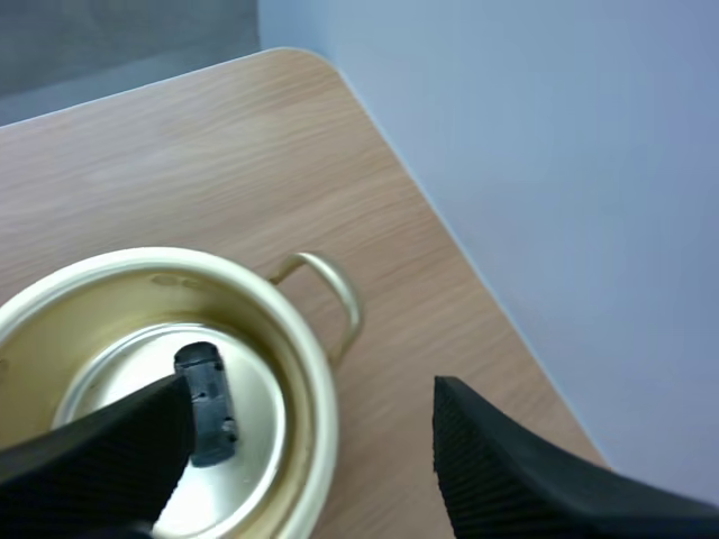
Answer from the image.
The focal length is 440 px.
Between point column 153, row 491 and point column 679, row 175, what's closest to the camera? Point column 153, row 491.
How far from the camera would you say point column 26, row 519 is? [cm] 6.1 cm.
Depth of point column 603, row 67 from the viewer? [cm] 16.9 cm.
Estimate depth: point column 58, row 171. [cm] 29.4 cm.
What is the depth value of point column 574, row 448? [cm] 28.7 cm.
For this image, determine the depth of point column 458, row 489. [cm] 9.2 cm.
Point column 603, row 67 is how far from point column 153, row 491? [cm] 20.5 cm.
